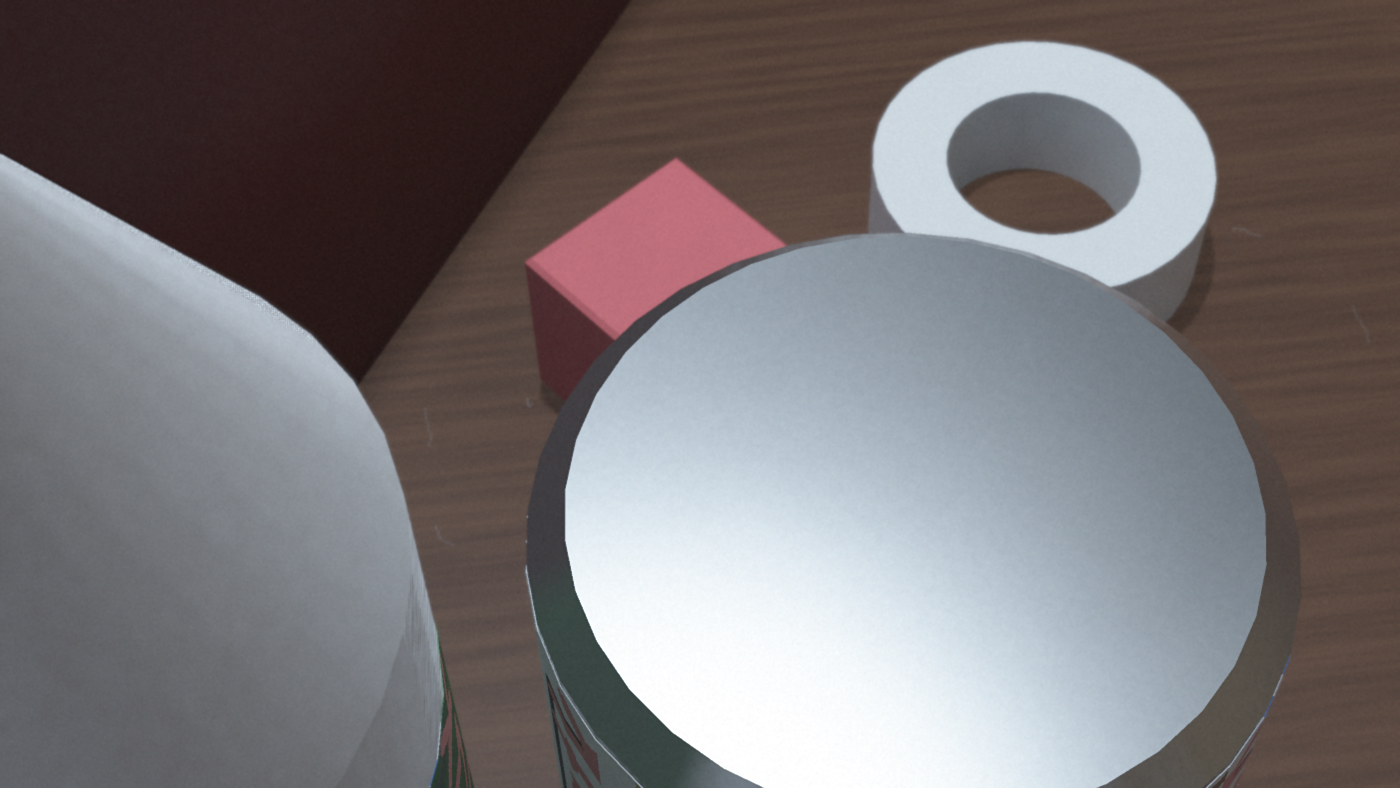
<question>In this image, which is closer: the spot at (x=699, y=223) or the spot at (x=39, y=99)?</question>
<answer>the spot at (x=39, y=99)</answer>
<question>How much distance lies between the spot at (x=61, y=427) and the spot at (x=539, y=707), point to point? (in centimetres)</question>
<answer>roughly 18.9 cm</answer>
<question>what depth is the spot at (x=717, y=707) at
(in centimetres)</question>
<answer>roughly 18.6 cm</answer>
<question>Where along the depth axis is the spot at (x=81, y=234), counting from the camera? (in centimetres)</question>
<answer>roughly 13.6 cm</answer>
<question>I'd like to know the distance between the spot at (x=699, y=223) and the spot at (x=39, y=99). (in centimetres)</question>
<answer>roughly 11.3 cm</answer>
